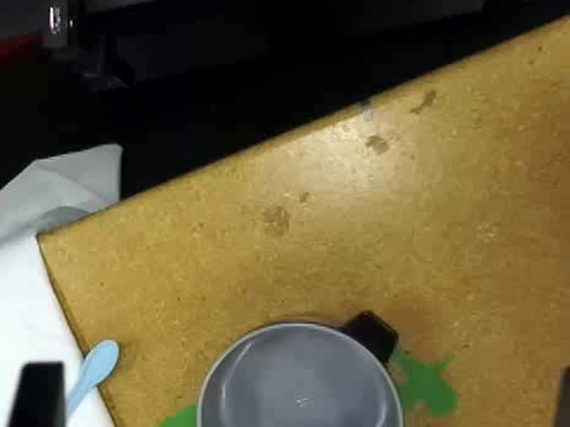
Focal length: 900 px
The distance from the camera to the grey pot seen at x=296, y=416 is 61.2cm.
Point x=366, y=31 lies at roughly 125.6cm from the camera.
From the camera's viewpoint, the closer of point x=220, y=103 and point x=262, y=165 is point x=262, y=165.
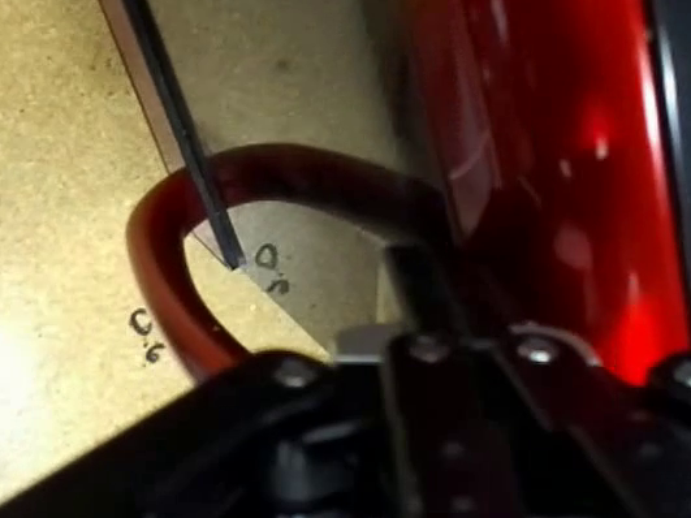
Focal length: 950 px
The distance from the camera to the door seen at x=534, y=47 is 13.4cm.
Point x=578, y=257 lies at roughly 14.9cm from the camera.
From the camera's viewpoint, the closer of point x=38, y=353 and point x=643, y=184 is point x=643, y=184.
